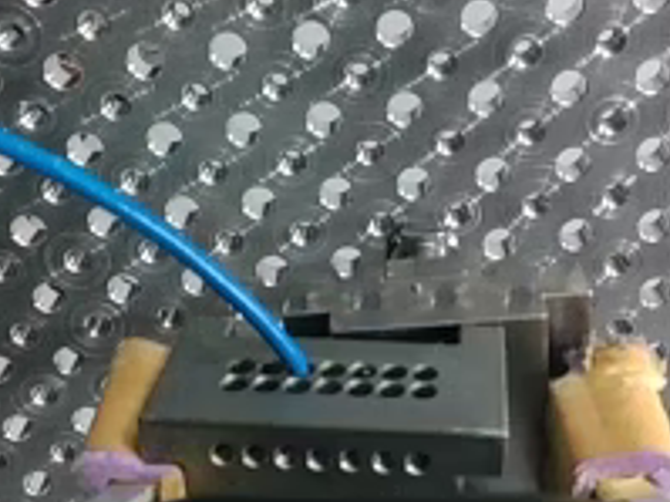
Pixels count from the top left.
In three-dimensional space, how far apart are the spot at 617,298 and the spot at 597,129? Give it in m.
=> roughly 0.050 meters
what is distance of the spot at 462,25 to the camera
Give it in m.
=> Around 0.239 meters.
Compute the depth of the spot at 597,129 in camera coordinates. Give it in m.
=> 0.250 meters from the camera.
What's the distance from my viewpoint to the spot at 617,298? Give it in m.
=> 0.272 meters.
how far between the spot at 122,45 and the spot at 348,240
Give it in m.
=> Around 0.074 meters, point to point.
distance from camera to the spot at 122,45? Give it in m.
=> Close to 0.244 meters.
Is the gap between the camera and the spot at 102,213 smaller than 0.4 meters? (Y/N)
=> Y
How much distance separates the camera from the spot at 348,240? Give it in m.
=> About 0.264 meters from the camera.
